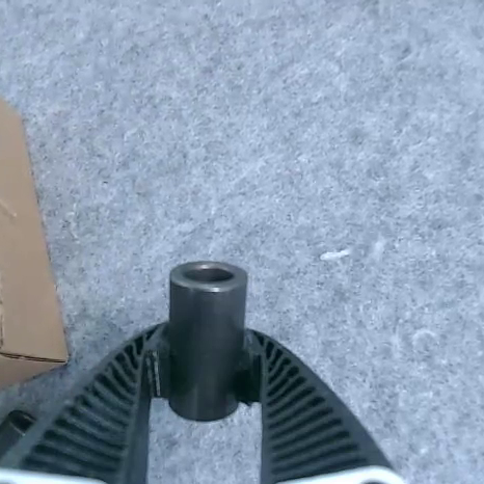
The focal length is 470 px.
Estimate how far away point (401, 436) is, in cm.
18.4
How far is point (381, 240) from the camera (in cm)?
20.7
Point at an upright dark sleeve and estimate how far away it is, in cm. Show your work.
Location: (207, 313)
Edges: (203, 421), (209, 261)
Apparent size = √((209 - 203)² + (421 - 261)²) = 160 px
Physical size ≈ 4.1 cm
Distance = focal length × physical size / apparent size = 470 × 4.1 / 160 = 12.0 cm
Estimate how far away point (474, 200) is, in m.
0.202
